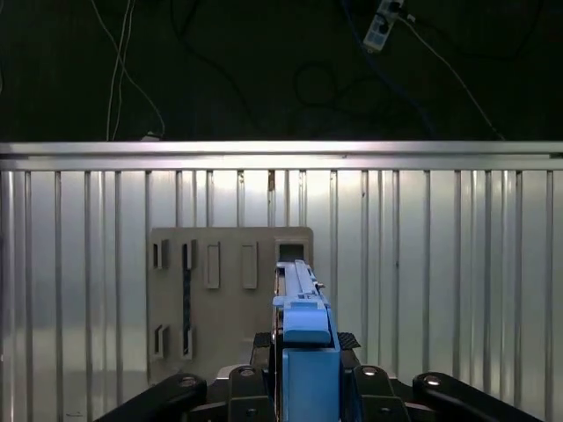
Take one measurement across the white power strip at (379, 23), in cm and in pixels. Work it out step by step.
Real size ≈ 7.6 cm
Endpoints: (372, 20), (391, 28)
Size in the image = √((391 - 372)² + (28 - 20)²) = 21 px
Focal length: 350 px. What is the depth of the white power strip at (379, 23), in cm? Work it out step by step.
Distance from the camera = focal length · real size / size in the image = 350 · 7.6 / 21 = 126.7 cm
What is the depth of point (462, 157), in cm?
44.7
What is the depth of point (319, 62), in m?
1.256
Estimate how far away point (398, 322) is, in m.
0.450
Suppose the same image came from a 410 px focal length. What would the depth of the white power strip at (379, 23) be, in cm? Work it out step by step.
Distance from the camera = focal length · real size / size in the image = 410 · 7.6 / 21 = 148.4 cm
